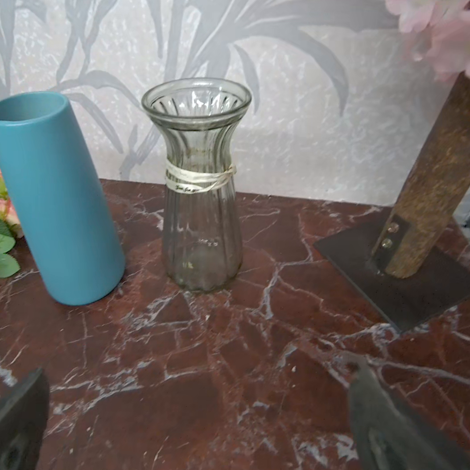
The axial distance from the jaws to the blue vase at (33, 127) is 183 mm.
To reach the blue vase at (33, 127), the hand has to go left.
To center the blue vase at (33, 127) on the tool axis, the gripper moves 135 mm left and 35 mm up.
